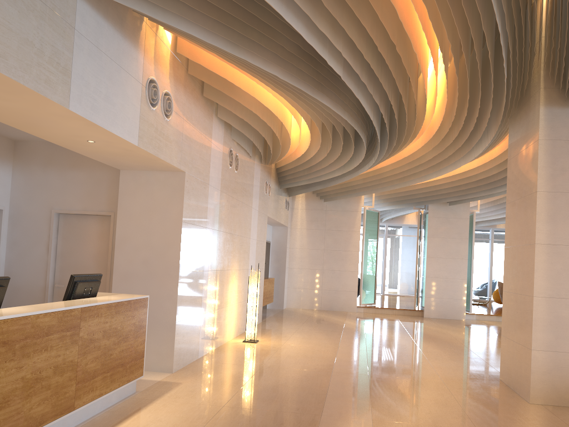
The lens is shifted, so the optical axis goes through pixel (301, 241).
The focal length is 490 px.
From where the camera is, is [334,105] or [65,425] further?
[334,105]

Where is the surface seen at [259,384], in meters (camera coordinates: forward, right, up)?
(5.99, -0.51, -1.73)

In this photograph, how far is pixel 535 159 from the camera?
5.96m

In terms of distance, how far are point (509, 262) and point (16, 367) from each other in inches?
234

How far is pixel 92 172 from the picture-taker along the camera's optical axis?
22.3 feet

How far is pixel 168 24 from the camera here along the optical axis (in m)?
4.26

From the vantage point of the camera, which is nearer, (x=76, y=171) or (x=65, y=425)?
(x=65, y=425)

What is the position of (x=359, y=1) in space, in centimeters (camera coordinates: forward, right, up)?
(449, 53, 219)

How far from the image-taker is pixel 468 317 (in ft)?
50.6

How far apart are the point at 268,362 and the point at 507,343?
133 inches

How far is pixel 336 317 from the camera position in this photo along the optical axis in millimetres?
13904

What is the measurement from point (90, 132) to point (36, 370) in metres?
2.17

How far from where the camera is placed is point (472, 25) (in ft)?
14.8

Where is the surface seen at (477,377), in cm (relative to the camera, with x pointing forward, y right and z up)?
(707, 252, -194)

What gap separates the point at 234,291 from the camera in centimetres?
923

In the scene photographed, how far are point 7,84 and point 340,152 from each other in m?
7.79

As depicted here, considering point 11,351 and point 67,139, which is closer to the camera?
point 11,351

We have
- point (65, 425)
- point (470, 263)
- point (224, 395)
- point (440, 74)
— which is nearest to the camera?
point (65, 425)

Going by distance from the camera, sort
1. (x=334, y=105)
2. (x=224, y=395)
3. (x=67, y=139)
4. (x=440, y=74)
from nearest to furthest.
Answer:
(x=67, y=139)
(x=224, y=395)
(x=334, y=105)
(x=440, y=74)

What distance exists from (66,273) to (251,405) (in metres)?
3.49

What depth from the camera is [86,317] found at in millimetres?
4233

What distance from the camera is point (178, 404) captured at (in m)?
5.01

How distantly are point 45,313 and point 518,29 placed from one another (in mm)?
4907
